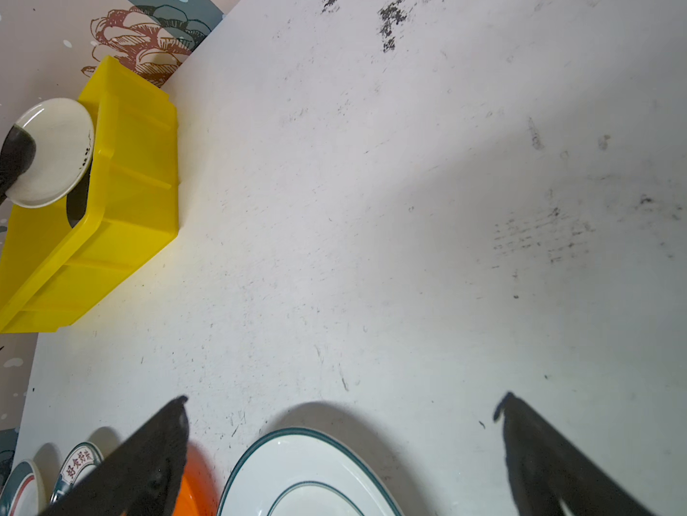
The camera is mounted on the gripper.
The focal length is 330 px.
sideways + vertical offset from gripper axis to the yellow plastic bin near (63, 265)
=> Aligning the claw with the yellow plastic bin near (63, 265) in the end effector's frame takes 13.0 in to the left and 4.7 in down.
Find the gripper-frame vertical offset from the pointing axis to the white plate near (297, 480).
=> The white plate near (297, 480) is 6.2 in down.
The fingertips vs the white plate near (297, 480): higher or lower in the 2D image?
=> The fingertips are higher in the 2D image.
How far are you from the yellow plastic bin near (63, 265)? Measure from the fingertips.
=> About 17.4 in from the yellow plastic bin near (63, 265).
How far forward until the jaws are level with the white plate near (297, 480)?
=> Roughly 2.6 in.
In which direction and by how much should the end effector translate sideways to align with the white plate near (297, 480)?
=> It comes to 1.2 in to the left.
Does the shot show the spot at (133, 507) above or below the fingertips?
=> In the shot, the spot at (133, 507) is below the fingertips.
